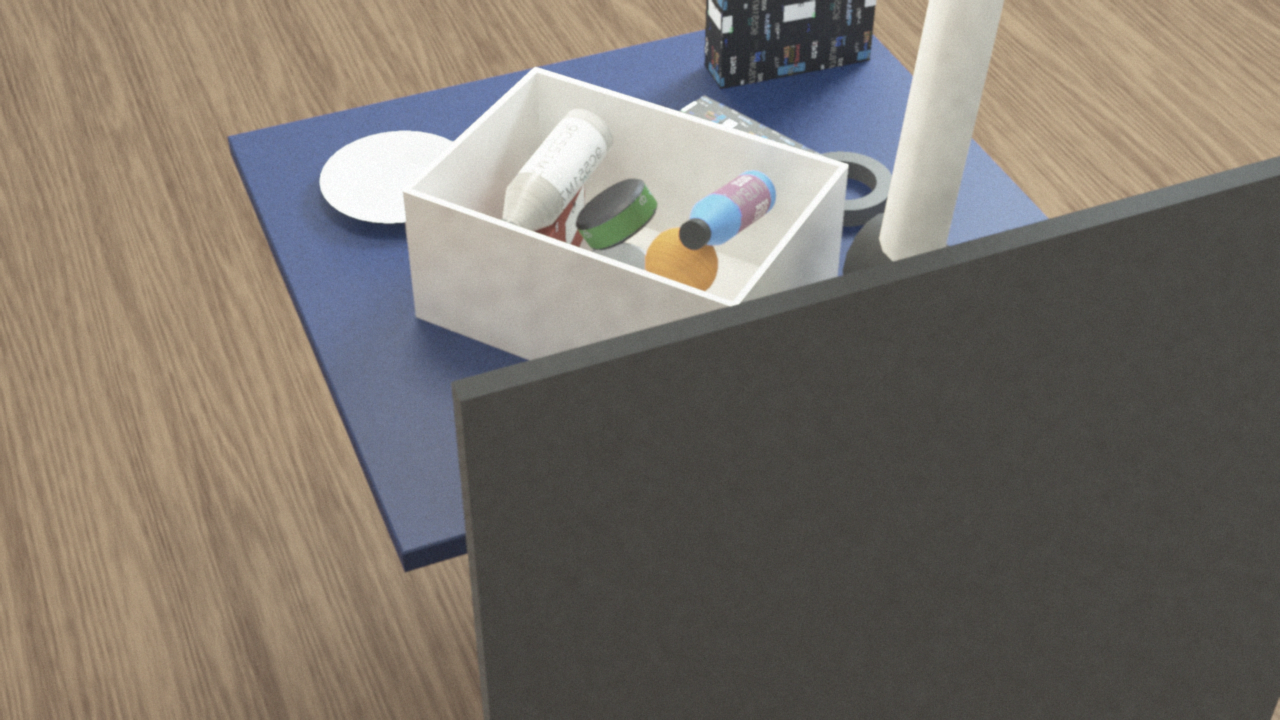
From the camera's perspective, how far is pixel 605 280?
1.749m

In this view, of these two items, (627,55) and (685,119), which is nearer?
(685,119)

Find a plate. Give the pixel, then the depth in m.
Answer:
(378, 173), 2.120 m

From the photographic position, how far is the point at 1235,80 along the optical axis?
145.44 inches

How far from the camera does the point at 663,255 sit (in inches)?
70.82

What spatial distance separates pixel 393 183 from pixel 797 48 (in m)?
0.545

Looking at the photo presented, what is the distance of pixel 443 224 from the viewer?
1818 millimetres

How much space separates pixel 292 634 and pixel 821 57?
1132mm

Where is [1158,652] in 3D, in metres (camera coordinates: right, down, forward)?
(0.503, 0.284, 1.730)

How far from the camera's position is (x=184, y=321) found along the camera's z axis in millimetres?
3130

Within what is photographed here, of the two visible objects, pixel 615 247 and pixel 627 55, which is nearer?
pixel 615 247

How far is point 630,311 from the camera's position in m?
1.758

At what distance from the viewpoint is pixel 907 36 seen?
12.533 ft

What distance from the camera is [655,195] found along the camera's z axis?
2.005m

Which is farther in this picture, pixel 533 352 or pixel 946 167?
pixel 533 352

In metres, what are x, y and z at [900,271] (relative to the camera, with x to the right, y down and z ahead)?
(0.182, -0.062, 1.250)

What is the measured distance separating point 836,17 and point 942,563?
967 millimetres

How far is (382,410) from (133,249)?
5.321 feet
